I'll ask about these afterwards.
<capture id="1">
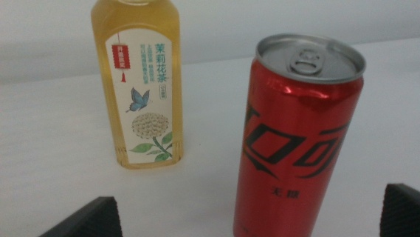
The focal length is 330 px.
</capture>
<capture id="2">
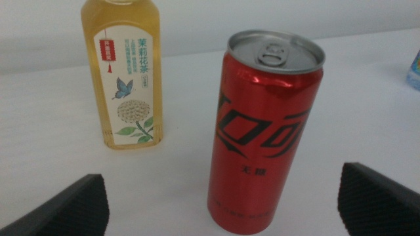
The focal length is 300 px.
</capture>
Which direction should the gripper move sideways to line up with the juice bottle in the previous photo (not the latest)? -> left
